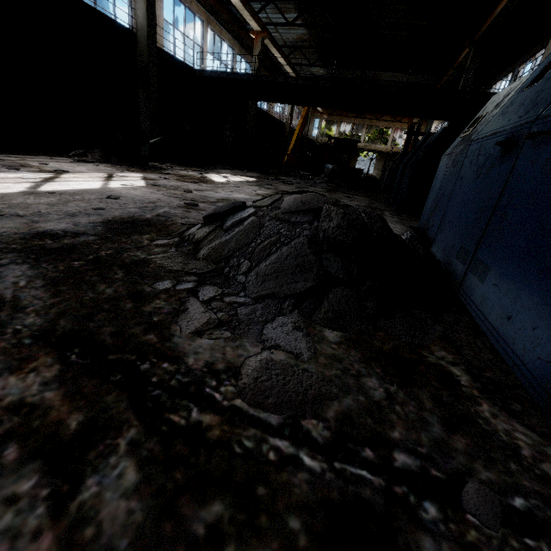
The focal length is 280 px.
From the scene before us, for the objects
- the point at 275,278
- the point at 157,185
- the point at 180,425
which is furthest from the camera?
the point at 157,185

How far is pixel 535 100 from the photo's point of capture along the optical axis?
1.67 meters

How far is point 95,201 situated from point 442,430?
3365 millimetres

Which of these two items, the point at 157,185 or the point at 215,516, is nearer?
the point at 215,516

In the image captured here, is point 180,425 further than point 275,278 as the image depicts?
No

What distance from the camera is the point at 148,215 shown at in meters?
2.62

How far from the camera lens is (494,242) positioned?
156cm

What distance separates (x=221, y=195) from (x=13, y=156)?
437 centimetres

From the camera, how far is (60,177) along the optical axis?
3854mm

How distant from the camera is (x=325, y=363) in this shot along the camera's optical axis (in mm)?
1014

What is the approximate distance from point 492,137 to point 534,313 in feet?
4.99

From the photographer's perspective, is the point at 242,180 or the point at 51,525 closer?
the point at 51,525

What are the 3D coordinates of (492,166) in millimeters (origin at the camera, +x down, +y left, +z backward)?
(-729, -1455, -1844)

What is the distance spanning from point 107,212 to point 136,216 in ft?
0.88

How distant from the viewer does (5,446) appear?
0.60 m

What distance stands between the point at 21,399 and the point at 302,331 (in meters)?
0.91

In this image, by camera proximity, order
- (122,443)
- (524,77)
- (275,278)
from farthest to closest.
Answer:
(524,77) > (275,278) > (122,443)

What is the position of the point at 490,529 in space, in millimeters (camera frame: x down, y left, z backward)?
(545, -460, -590)

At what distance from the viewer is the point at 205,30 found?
16.7m

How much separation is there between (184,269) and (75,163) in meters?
5.97

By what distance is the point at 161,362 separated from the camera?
35.4 inches

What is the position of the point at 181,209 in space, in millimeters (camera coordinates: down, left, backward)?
(-736, 1053, -3078)

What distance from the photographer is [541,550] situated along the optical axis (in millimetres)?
570
